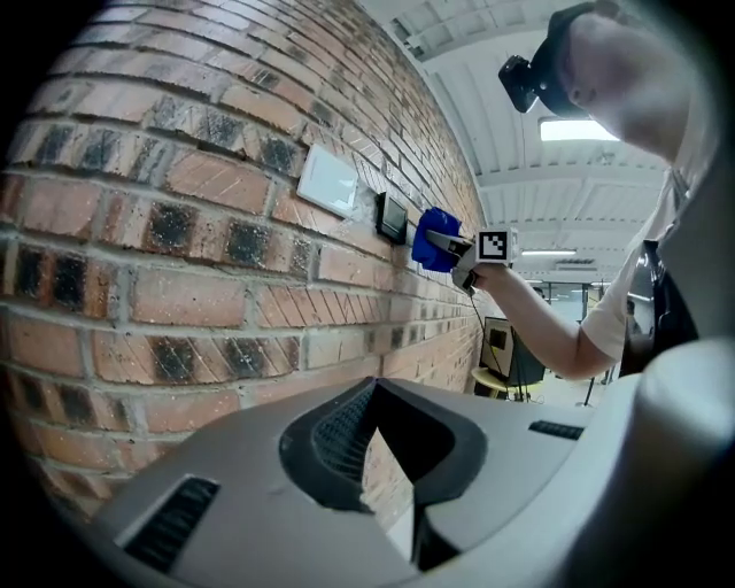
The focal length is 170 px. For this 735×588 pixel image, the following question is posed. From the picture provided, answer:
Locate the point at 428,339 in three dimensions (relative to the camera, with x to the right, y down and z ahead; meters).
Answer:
(0.191, 0.148, 0.525)

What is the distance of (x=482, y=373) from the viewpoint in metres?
1.199

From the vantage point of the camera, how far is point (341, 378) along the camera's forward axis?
26.2 cm

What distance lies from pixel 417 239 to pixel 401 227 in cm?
6.4

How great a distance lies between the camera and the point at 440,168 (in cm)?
59.6

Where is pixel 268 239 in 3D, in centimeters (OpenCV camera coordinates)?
(-11.2, -6.0, 17.3)

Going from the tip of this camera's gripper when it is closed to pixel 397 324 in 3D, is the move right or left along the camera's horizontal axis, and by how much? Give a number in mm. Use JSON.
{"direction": "right", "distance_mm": 57}

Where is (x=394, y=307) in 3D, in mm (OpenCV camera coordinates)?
(55, 30, 366)

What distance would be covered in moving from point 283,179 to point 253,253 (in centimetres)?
9.9

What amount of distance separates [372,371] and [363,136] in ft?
1.521

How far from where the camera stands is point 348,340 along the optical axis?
0.889 ft

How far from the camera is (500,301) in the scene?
32.3cm

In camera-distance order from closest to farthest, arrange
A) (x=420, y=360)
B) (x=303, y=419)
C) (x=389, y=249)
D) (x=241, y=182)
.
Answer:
(x=303, y=419), (x=241, y=182), (x=389, y=249), (x=420, y=360)

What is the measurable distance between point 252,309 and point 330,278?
110 mm

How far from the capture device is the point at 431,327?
1.751ft

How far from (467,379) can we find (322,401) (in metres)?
1.717

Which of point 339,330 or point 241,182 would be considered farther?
point 339,330

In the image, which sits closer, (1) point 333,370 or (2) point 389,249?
(1) point 333,370

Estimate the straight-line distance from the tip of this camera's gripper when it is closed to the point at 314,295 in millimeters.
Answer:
146

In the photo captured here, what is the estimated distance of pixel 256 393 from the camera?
164mm

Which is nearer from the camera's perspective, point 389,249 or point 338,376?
point 338,376

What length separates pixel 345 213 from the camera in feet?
0.801

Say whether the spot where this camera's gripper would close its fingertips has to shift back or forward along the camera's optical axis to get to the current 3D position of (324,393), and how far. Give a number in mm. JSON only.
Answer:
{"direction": "back", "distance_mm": 23}

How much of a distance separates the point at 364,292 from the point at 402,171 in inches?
12.85

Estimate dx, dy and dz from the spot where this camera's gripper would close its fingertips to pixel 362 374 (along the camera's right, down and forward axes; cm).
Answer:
(-2.0, 9.7, 18.9)

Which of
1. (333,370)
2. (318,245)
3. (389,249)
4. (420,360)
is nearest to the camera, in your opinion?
(318,245)

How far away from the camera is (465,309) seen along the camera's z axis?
951mm
